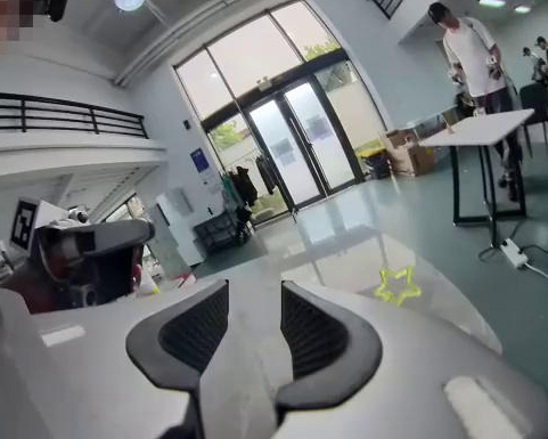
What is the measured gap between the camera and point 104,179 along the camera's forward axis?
2575 millimetres

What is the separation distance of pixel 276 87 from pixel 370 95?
191.6cm

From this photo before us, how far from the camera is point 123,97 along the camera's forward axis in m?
2.415

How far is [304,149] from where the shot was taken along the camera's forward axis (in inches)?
126.13

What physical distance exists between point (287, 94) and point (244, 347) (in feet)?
12.259

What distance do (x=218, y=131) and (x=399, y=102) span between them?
3.679m

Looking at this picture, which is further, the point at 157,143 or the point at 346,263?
the point at 157,143

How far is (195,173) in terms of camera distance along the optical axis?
3.230 m

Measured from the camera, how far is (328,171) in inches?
130.57

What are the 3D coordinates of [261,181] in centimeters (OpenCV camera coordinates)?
(-24.8, -75.9, 341.9)

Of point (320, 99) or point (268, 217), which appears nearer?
point (320, 99)

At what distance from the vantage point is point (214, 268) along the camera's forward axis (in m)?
2.764

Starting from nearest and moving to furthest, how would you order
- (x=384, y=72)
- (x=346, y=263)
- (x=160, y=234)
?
(x=346, y=263), (x=384, y=72), (x=160, y=234)

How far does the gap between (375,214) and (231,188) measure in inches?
92.78

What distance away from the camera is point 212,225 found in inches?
133.14

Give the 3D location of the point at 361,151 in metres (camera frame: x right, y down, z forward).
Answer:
(1.787, -1.321, 3.138)

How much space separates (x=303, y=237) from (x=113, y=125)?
3928 mm

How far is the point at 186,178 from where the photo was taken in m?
3.276

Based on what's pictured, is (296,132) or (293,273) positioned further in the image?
(296,132)

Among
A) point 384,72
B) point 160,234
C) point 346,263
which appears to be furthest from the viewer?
point 160,234

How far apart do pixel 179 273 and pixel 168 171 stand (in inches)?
91.34

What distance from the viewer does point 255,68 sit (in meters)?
2.707

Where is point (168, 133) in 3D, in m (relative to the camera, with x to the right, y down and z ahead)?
(-2.245, -1.791, 2.979)
